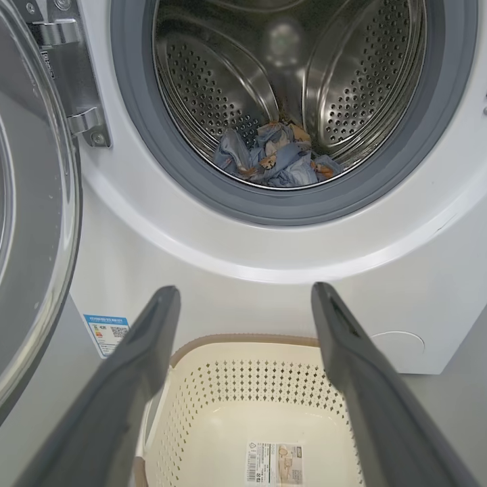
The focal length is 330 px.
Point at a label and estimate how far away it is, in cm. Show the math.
Location: (274, 458)
Edges: (245, 464), (302, 464)
Size in pixels = 302 - 245 = 57 px
Physical size ≈ 7.4 cm
Distance = focal length × physical size / size in pixels = 330 × 7.4 / 57 = 42.8 cm
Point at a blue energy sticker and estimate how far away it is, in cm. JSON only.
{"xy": [107, 327], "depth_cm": 47.3}
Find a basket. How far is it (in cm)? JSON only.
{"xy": [245, 425], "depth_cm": 46.3}
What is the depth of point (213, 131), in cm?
55.7
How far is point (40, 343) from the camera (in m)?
0.183
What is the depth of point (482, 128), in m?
0.304
